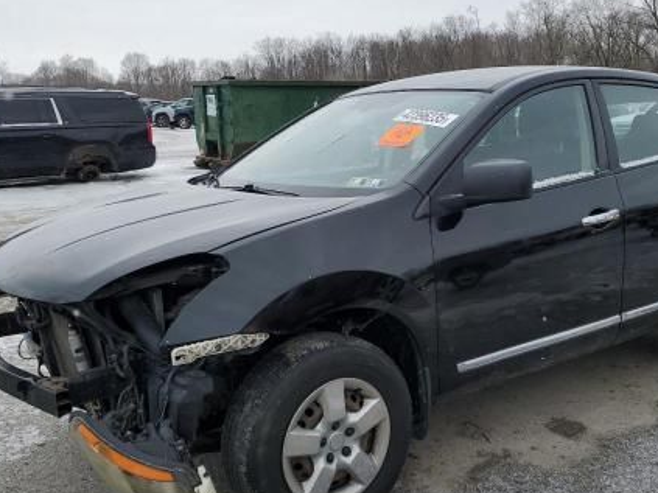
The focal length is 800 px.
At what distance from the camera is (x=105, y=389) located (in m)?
2.74

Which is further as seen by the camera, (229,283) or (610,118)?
(610,118)

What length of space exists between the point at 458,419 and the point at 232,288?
1.79m

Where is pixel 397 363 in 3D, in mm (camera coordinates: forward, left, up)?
(3219, -279, -475)

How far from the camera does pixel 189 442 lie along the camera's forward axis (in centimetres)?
269

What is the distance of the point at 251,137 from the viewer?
15681 millimetres

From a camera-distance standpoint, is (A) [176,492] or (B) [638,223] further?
(B) [638,223]

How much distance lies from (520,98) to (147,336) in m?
1.96

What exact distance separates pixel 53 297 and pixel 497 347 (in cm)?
175

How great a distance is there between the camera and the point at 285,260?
2.78 meters

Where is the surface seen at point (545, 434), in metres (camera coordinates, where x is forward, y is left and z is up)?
(3.77, -1.05, -0.91)

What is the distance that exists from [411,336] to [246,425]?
774 millimetres

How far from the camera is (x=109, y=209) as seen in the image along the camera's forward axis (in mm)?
3561

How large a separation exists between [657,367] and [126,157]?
12.7m

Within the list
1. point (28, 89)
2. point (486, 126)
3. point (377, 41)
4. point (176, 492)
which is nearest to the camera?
point (176, 492)

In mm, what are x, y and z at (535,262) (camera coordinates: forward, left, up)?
(3370, -886, -66)

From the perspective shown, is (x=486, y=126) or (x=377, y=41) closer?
(x=486, y=126)

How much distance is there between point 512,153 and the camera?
11.5ft

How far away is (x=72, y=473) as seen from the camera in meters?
3.57

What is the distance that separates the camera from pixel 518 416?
4.00 metres

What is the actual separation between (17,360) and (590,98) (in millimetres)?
2978

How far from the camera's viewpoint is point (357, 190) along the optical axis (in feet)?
10.7

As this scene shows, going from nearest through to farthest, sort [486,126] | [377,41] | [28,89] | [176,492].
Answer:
[176,492], [486,126], [28,89], [377,41]
